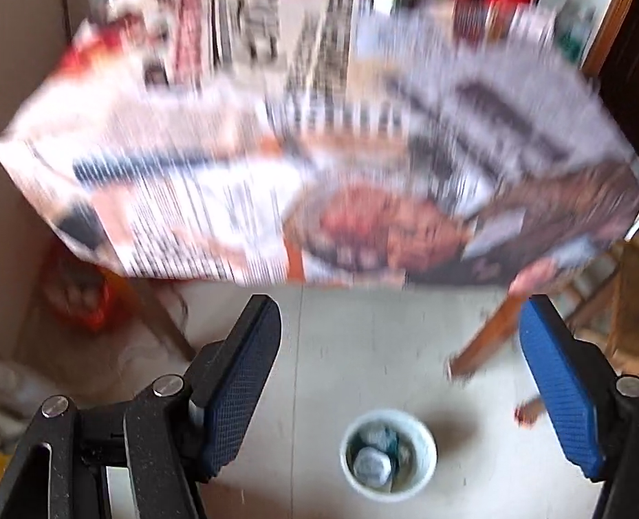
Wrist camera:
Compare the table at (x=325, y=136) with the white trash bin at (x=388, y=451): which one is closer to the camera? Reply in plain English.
The table is closest.
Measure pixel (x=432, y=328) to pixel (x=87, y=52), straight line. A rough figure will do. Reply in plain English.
Looks like 96 cm.
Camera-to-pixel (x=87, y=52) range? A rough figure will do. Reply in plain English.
About 48 cm.
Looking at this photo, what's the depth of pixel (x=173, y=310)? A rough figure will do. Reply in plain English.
105 cm or so.
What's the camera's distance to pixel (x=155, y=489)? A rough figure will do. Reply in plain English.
6 cm, roughly.
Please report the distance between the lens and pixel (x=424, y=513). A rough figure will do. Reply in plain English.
About 81 cm.
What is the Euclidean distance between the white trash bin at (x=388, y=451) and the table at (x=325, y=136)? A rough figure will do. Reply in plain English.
Roughly 65 cm in a straight line.
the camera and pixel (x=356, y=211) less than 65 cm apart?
Yes
